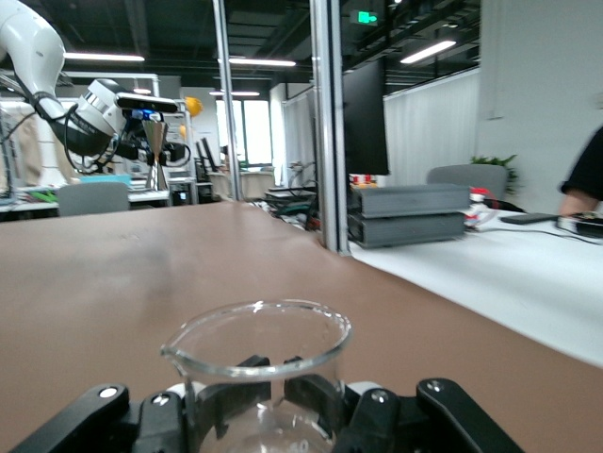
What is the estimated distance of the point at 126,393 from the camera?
0.340ft

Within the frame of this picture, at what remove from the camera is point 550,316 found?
424 millimetres

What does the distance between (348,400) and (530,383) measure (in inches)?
9.78

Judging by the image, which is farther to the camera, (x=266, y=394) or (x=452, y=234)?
(x=452, y=234)

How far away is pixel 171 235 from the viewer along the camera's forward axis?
3.322ft

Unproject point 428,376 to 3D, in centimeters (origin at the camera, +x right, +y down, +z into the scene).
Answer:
(10.4, 12.4, 30.4)

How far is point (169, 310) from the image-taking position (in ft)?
1.558

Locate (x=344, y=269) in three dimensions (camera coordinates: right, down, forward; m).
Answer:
(0.067, 0.069, 0.605)

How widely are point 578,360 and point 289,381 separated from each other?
0.329 meters

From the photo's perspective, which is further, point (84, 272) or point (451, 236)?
point (451, 236)

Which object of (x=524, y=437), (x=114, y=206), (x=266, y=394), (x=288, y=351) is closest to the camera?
(x=266, y=394)

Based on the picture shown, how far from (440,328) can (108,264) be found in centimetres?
64.1

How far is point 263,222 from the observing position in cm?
113.4

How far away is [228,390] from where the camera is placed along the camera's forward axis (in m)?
0.100

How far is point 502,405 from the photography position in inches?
10.47

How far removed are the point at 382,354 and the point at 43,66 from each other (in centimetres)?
77.4

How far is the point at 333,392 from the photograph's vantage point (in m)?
0.107
